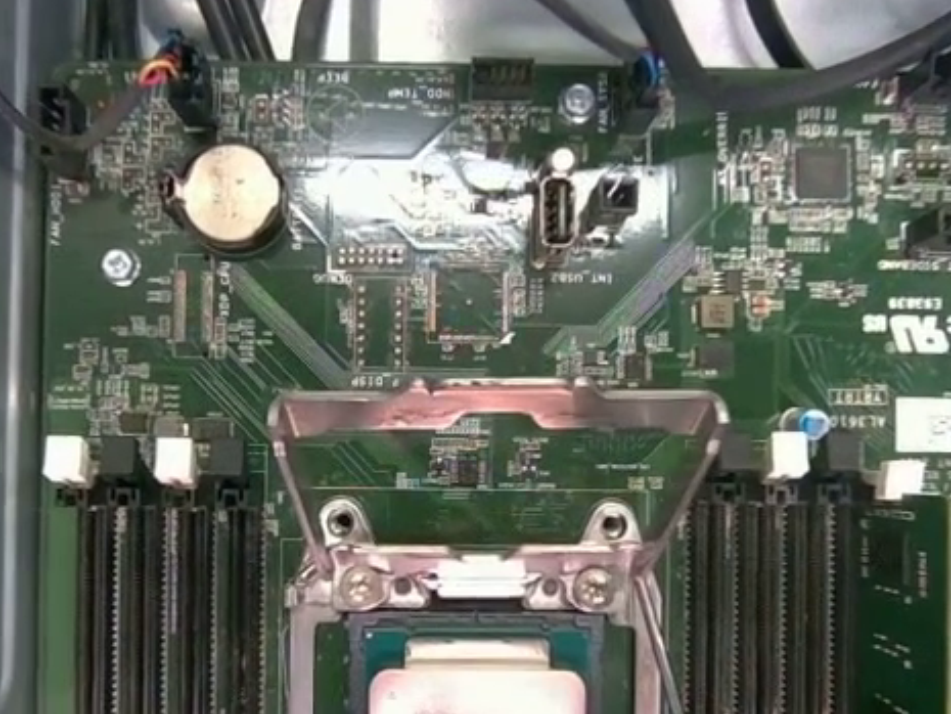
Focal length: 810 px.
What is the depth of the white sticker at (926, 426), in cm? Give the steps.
Physical span ≈ 1.2 cm
Opposite edges: (926, 397), (926, 453)
Span in pixels = 453 - 397 = 56 px
Distance = focal length * physical span / span in pixels = 810 * 1.2 / 56 = 17.4 cm
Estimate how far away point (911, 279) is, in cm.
17.0
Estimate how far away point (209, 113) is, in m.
0.166
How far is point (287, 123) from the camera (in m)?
0.169
